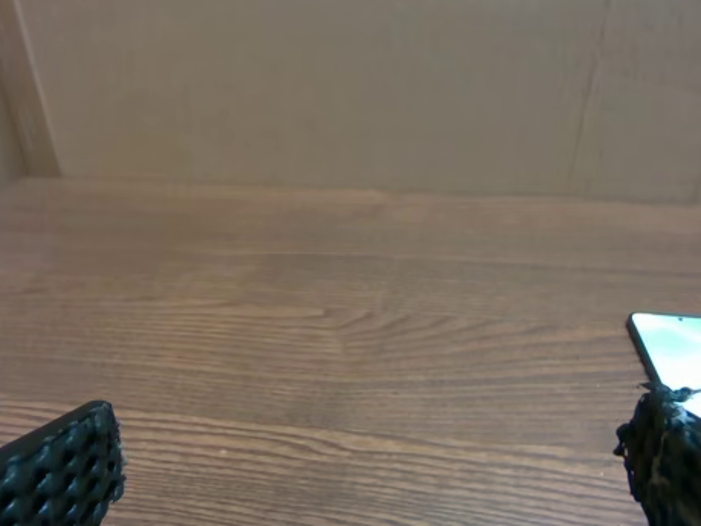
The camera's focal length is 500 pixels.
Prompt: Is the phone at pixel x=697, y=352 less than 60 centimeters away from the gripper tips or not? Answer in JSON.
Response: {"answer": true}

